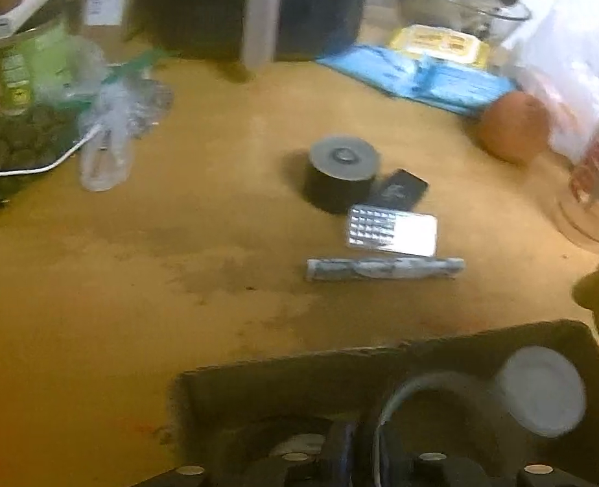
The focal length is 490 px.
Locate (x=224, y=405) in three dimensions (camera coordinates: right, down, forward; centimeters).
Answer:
(-4.0, 8.1, 23.3)

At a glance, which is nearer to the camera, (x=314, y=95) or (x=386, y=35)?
(x=314, y=95)

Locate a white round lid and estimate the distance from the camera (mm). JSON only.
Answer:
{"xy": [542, 391], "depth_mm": 224}

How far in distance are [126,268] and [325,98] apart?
29.4 centimetres

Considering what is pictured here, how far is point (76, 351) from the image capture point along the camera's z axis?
11.35 inches

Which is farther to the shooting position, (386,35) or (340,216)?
(386,35)

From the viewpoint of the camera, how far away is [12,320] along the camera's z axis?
299 millimetres

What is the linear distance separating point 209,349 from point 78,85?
1.106 ft

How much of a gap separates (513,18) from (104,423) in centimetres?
65.7

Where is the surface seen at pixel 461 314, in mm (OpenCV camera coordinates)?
(118, 50, 337)

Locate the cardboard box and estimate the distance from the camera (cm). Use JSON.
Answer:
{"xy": [577, 338], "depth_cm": 24.5}

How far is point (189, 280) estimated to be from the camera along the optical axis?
1.097ft

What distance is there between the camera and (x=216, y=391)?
221mm

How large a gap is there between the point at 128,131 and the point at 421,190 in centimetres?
27.5

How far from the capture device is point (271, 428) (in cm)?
24.9

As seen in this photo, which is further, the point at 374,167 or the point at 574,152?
the point at 574,152

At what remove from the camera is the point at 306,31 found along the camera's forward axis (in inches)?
21.28

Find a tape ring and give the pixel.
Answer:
(423,391)

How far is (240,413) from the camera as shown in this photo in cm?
24.5

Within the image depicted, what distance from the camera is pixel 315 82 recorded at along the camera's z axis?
1.786 feet
